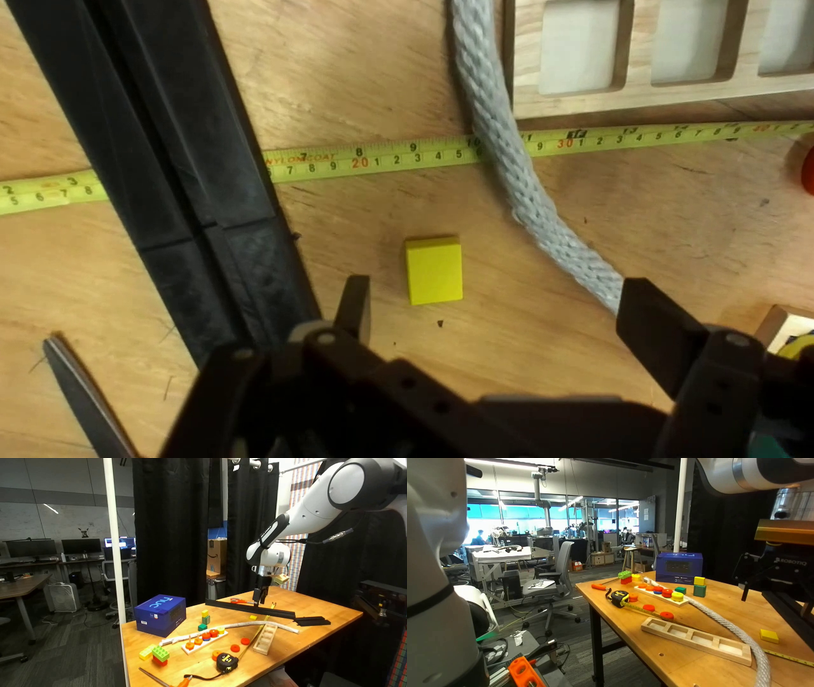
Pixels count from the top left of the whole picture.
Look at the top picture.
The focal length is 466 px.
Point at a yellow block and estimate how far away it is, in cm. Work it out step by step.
Position in the image: (434, 270)
Edge pixels: (406, 271), (461, 268)
Apparent size = sqrt((461 - 406)**2 + (271 - 268)**2) = 55 px
Actual size ~ 2.8 cm
Distance = focal length * actual size / apparent size = 466 * 2.8 / 55 = 23.7 cm
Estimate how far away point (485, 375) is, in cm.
27.5
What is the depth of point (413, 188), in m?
0.224
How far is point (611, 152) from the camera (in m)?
0.229
